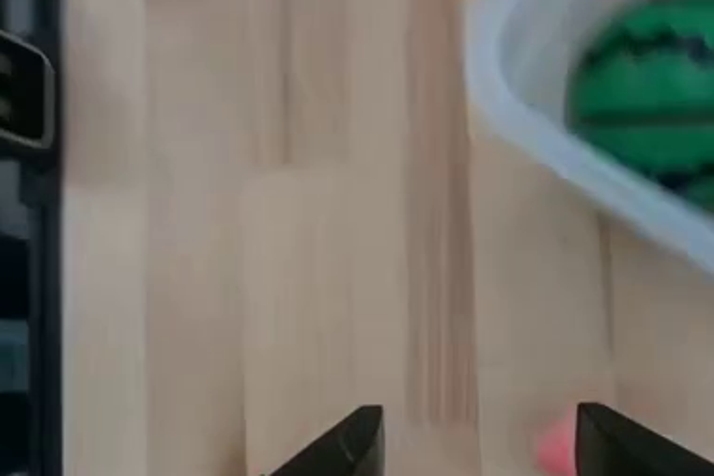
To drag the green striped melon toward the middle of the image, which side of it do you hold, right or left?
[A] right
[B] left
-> B
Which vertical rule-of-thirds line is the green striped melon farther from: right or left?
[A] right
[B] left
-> B
